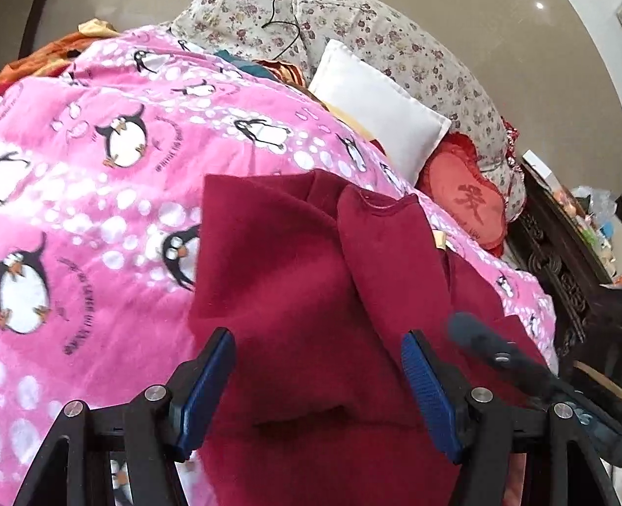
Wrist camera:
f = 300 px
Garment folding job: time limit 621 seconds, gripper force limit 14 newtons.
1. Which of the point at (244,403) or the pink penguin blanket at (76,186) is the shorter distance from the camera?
The point at (244,403)
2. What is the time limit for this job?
621 seconds
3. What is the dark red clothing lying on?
It is lying on a pink cloth printed with penguins and pale spots, which looks like bedding.
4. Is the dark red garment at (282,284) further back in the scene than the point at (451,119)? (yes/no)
No
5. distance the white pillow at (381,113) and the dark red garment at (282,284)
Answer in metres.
Around 0.649 m
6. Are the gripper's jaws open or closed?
Open
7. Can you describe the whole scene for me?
A dark red piece of clothing lies on a pink cloth printed with penguins, with two black and blue gripper fingers in front of it. Behind it are a white pillow, a red heart-shaped cushion and a floral-patterned padded backing. Dark carved furniture with assorted items on top stands at the right.
